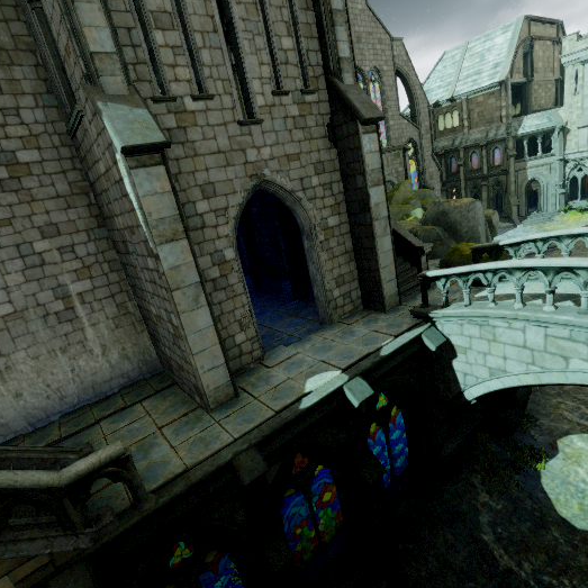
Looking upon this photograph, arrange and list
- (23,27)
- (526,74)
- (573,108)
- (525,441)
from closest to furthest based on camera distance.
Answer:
(23,27) < (525,441) < (573,108) < (526,74)

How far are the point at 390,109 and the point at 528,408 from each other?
30.0m

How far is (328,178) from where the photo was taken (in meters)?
11.4

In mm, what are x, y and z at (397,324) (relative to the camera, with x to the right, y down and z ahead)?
(3218, 957, 11090)

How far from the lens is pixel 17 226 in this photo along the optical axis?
378 inches

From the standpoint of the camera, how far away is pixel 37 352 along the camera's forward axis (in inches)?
386

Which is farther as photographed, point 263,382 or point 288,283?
point 288,283

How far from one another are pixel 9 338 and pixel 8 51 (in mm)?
7294

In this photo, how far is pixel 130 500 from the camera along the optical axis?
6528 mm

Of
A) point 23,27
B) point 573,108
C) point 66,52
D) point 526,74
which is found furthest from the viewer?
point 526,74

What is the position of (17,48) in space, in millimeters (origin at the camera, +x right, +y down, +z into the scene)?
(-7023, -6216, 9414)

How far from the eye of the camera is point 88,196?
10.5m

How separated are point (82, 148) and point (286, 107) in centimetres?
556

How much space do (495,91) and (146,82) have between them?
42.8 metres

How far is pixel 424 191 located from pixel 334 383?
31.3m

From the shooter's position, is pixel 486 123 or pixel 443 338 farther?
pixel 486 123

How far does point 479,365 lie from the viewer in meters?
10.1

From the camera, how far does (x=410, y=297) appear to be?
1297 cm

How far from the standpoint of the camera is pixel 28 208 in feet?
31.9

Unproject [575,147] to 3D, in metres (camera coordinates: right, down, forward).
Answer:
(28.79, -14.90, 36.63)

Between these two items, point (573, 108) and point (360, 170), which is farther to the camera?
point (573, 108)

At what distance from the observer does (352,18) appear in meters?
30.8

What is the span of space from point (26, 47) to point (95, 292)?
648cm
